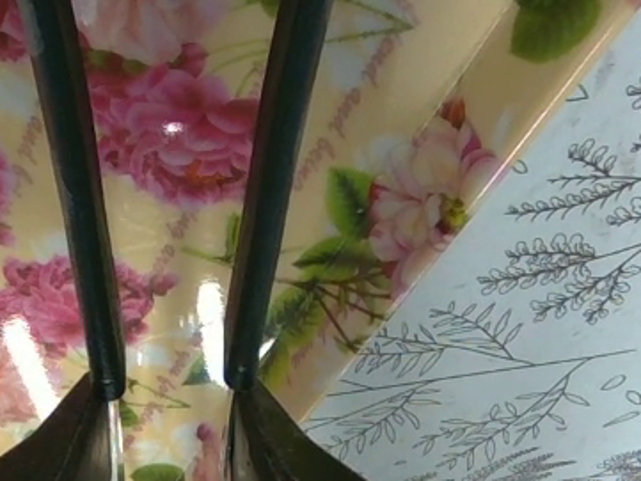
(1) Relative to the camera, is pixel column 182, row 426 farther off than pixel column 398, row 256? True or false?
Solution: True.
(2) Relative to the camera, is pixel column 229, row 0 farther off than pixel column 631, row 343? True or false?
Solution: False.
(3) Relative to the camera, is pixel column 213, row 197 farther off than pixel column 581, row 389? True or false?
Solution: False.
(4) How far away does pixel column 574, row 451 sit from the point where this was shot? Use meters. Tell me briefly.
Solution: 0.228 m or so.
